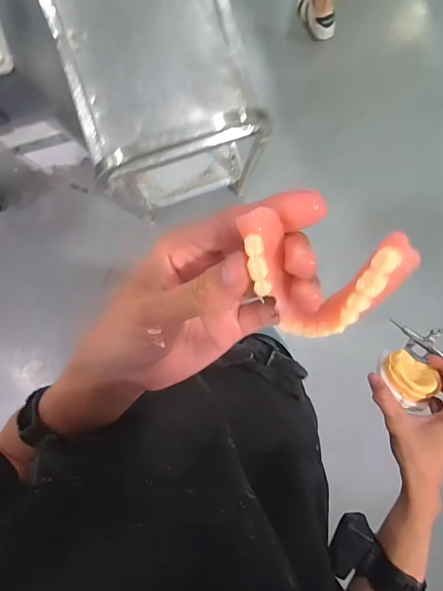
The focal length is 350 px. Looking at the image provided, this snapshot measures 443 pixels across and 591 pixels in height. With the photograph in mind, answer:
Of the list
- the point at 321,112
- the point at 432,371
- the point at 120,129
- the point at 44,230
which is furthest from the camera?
the point at 321,112

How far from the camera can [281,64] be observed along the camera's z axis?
1536 millimetres

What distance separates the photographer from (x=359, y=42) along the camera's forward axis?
156.5 cm

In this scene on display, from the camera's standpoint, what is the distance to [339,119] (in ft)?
5.290

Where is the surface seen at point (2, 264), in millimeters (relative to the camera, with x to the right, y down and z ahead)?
(-921, -131, 1464)

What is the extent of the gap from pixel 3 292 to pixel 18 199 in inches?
15.72

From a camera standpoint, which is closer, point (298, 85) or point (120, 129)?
point (120, 129)

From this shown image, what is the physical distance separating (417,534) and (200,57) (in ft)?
3.081

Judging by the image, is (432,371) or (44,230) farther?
(44,230)

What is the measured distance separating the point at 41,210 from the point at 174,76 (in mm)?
892

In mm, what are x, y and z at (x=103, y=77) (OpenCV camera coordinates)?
(-275, -508, 812)

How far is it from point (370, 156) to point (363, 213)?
246 mm

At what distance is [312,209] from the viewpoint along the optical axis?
0.459 feet

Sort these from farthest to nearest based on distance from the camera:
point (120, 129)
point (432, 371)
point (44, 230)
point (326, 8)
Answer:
point (44, 230) > point (326, 8) > point (120, 129) > point (432, 371)

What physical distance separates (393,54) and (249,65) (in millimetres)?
630

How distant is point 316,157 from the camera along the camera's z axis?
5.419 feet

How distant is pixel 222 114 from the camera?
2.199 feet

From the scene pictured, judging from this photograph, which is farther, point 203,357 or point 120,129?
point 120,129

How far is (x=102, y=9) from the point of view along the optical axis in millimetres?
807

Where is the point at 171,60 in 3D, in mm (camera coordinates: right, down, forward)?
(-116, -547, 814)

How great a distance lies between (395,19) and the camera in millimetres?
1515

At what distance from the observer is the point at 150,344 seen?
0.170 m

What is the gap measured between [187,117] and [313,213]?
762 millimetres
